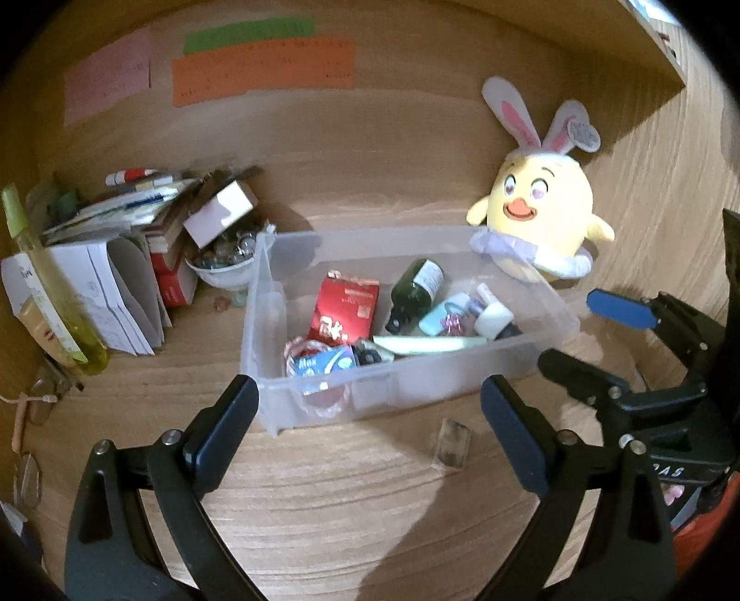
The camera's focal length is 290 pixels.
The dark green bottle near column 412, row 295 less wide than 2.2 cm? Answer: no
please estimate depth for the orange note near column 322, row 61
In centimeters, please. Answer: ~22.8 cm
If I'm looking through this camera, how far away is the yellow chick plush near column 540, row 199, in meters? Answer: ~0.274 m
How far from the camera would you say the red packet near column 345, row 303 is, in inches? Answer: ~10.4 in
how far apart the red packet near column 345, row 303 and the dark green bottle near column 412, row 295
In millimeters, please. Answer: ~63 mm
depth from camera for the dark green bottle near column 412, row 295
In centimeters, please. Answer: ~26.6 cm
